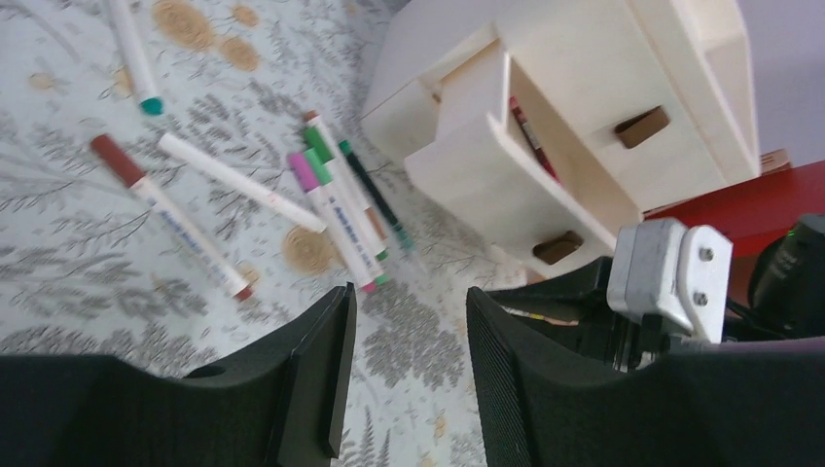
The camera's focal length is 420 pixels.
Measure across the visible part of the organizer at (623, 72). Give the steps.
Actual span ≈ 35.6 cm
Opposite edges: (371, 138), (756, 138)
Span in the image = 756 - 371 = 385 px
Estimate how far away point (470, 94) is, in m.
0.293
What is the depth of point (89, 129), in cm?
23.6
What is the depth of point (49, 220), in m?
0.212
